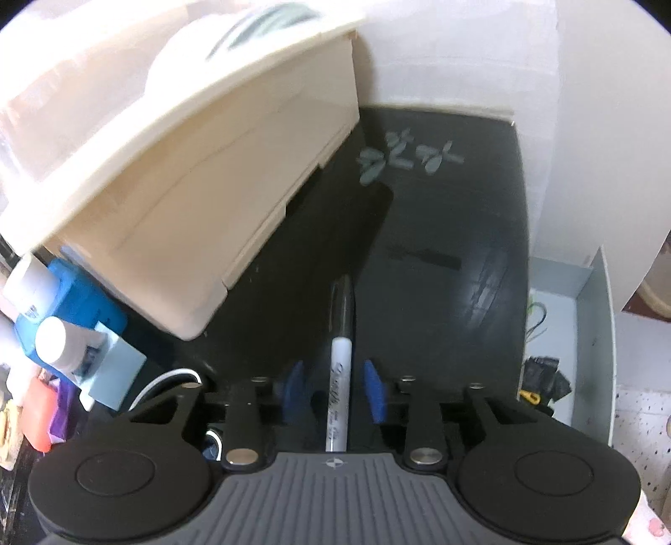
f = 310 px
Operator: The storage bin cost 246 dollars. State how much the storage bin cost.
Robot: The storage bin cost 246 dollars.
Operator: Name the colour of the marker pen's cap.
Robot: The marker pen's cap is black.
Operator: Tell me the distance from the camera to the spot at (x=373, y=94). [cm] Use a full sentence.
Robot: From the lens, the spot at (x=373, y=94) is about 39.4 cm away.
Operator: Not the pixel distance, the real one: how far is the spot at (x=373, y=94) from the cream plastic bin at (x=201, y=168) (cm)? Use a full sentence.
Robot: A straight line from the spot at (x=373, y=94) to the cream plastic bin at (x=201, y=168) would be 34.2 cm long.
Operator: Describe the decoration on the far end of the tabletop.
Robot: It has a pale leaf design on it.
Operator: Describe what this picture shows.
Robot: A gripper is positioned over a dark tabletop with a marker pen on it, beside a large plastic bin, some small bottles and an open box.
Operator: How far apart are the black table at (x=440, y=218) and the blue box at (x=80, y=302) in real space, point to point (cm)? Use a full sentence.
Robot: The actual distance between the black table at (x=440, y=218) and the blue box at (x=80, y=302) is close to 30.3 cm.
